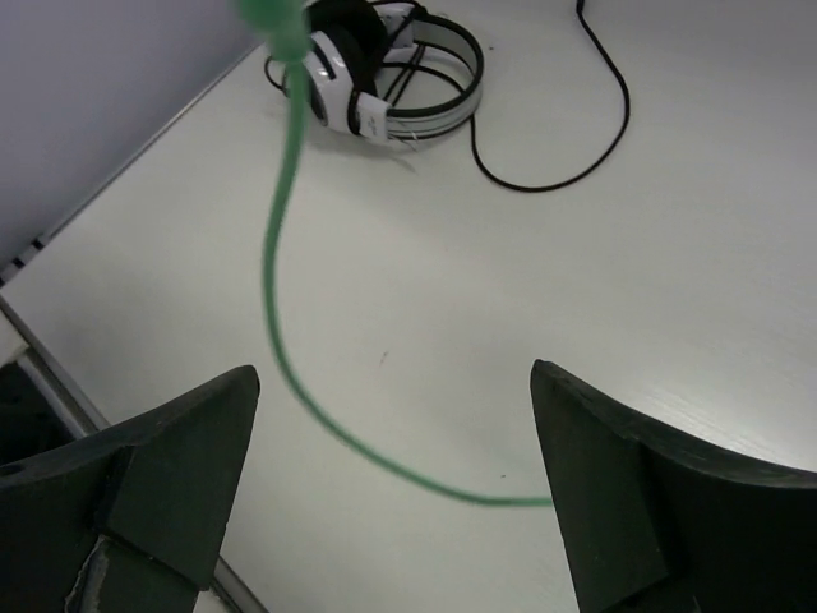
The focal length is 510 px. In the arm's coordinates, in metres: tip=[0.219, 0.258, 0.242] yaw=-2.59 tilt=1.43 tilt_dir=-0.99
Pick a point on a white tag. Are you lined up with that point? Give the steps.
White tag: at (373, 109)
Going straight down, the gripper lands at: (484, 508)
Offset right in the picture ≈ -0.063 m
Offset up in the picture ≈ 0.330 m
Picture right, in the arm's axes = (cos(yaw), sin(yaw)) = (cos(-2.59), sin(-2.59)) = (-0.852, -0.524)
Picture up, in the arm's axes = (-sin(yaw), cos(yaw)) = (0.524, -0.852)
Move = offset right · picture right + offset up · picture up = -0.063 · (-0.852, -0.524) + 0.330 · (0.524, -0.852) = (0.227, -0.248) m
Target = tip + move = (0.219, 0.258) + (0.227, -0.248) = (0.446, 0.010) m
Length of the move = √(0.227² + (-0.248)²) = 0.336 m
Lined up (within 0.02 m)? 0.336 ≥ 0.02, so no
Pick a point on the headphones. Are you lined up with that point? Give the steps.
Headphones: at (359, 35)
Going straight down, the gripper lands at: (484, 508)
Offset right in the picture ≈ -0.074 m
Offset up in the picture ≈ 0.425 m
Picture right, in the arm's axes = (cos(yaw), sin(yaw)) = (cos(-2.59), sin(-2.59)) = (-0.852, -0.524)
Picture up, in the arm's axes = (-sin(yaw), cos(yaw)) = (0.524, -0.852)
Move = offset right · picture right + offset up · picture up = -0.074 · (-0.852, -0.524) + 0.425 · (0.524, -0.852) = (0.286, -0.323) m
Target = tip + move = (0.219, 0.258) + (0.286, -0.323) = (0.505, -0.065) m
Length of the move = √(0.286² + (-0.323)²) = 0.431 m
Lined up (within 0.02 m)? 0.431 ≥ 0.02, so no
